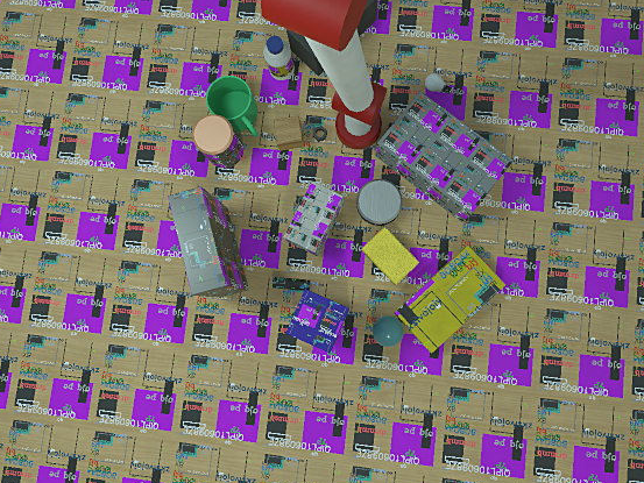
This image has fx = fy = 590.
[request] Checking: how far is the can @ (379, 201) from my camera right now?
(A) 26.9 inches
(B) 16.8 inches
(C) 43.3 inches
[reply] (C) 43.3 inches
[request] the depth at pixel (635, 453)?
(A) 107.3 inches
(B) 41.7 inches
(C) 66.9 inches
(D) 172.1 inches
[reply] (B) 41.7 inches
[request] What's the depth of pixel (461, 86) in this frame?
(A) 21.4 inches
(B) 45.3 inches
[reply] (B) 45.3 inches
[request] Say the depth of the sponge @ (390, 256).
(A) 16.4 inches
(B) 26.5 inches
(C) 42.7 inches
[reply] (C) 42.7 inches
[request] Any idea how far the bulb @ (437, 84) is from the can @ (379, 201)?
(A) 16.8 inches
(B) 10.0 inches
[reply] (B) 10.0 inches
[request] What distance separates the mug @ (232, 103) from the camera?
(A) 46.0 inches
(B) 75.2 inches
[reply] (A) 46.0 inches
